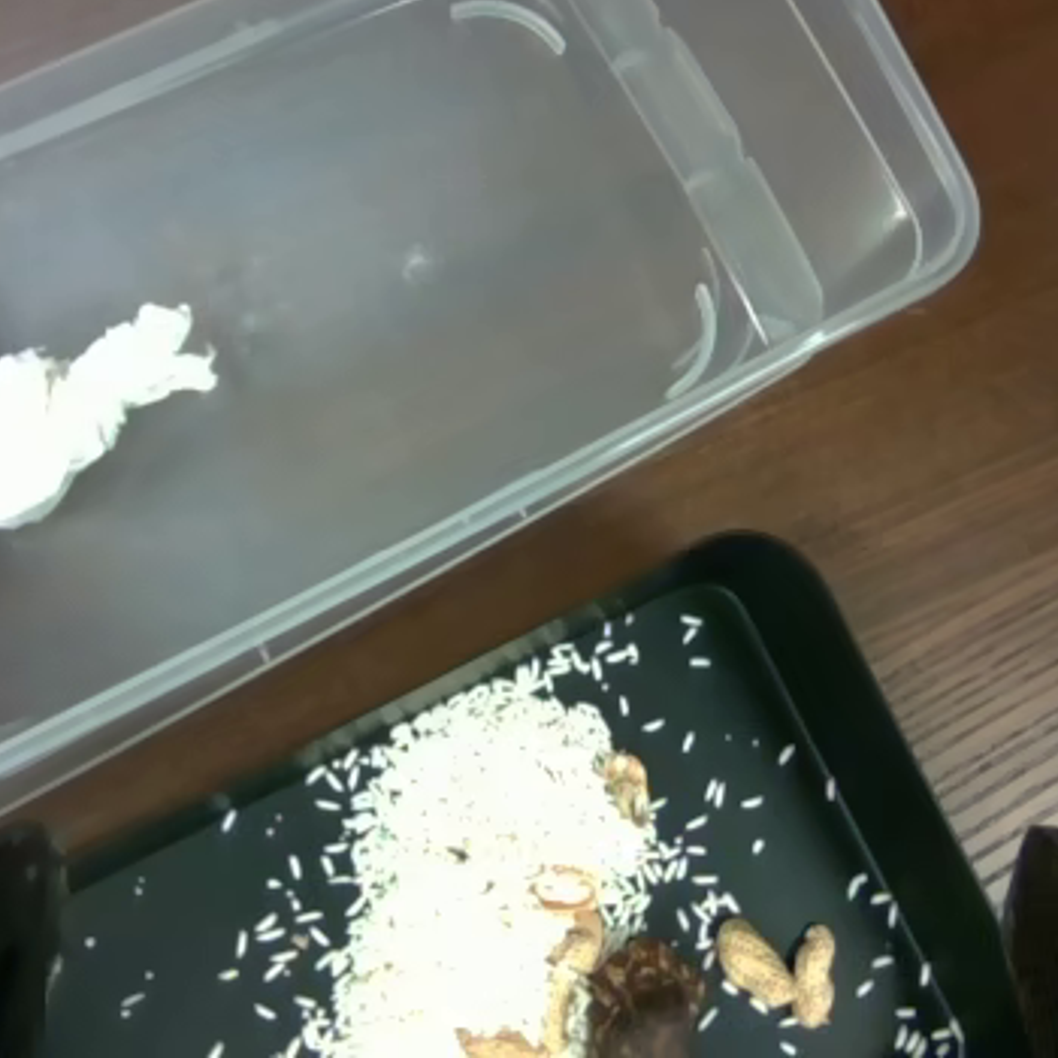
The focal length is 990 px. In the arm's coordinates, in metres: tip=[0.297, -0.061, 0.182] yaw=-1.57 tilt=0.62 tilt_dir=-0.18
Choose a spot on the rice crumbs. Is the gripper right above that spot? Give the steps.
Rice crumbs: at (470, 847)
Spot straight below the gripper: (451, 752)
Gap right in the image ≈ 0.006 m
Gap up in the image ≈ -0.027 m
Image right, in the arm's axes = (cos(yaw), sin(yaw)) = (cos(-1.57), sin(-1.57)) = (0.001, -1.000)
Image up, in the arm's axes = (-sin(yaw), cos(yaw)) = (1.000, 0.001)
Move = gap right × image right + gap up × image up = 0.006 × (0.001, -1.000) + (-0.027) × (1.000, 0.001) = (-0.027, -0.006) m
New position = tip + move = (0.297, -0.061) + (-0.027, -0.006) = (0.270, -0.067) m
Length of the move = √((-0.027)² + (-0.006)²) = 0.028 m
Lined up (within 0.02 m)? 0.028 ≥ 0.02, so no
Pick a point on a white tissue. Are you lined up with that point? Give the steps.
White tissue: at (31, 427)
Spot straight below the gripper: (451, 752)
Gap right in the image ≈ -0.111 m
Gap up in the image ≈ 0.082 m
Image right, in the arm's axes = (cos(yaw), sin(yaw)) = (cos(-1.57), sin(-1.57)) = (0.001, -1.000)
Image up, in the arm's axes = (-sin(yaw), cos(yaw)) = (1.000, 0.001)
Move = gap right × image right + gap up × image up = -0.111 × (0.001, -1.000) + 0.082 × (1.000, 0.001) = (0.082, 0.111) m
New position = tip + move = (0.297, -0.061) + (0.082, 0.111) = (0.379, 0.050) m
Length of the move = √(0.082² + 0.111²) = 0.138 m
Lined up (within 0.02 m)? 0.138 ≥ 0.02, so no
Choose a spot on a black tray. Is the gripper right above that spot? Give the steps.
Black tray: at (863, 772)
Spot straight below the gripper: (451, 752)
Gap right in the image ≈ 0.115 m
Gap up in the image ≈ -0.005 m
Image right, in the arm's axes = (cos(yaw), sin(yaw)) = (cos(-1.57), sin(-1.57)) = (0.001, -1.000)
Image up, in the arm's axes = (-sin(yaw), cos(yaw)) = (1.000, 0.001)
Move = gap right × image right + gap up × image up = 0.115 × (0.001, -1.000) + (-0.005) × (1.000, 0.001) = (-0.005, -0.115) m
New position = tip + move = (0.297, -0.061) + (-0.005, -0.115) = (0.292, -0.176) m
Length of the move = √((-0.005)² + (-0.115)²) = 0.115 m
Lined up (within 0.02 m)? 0.115 ≥ 0.02, so no
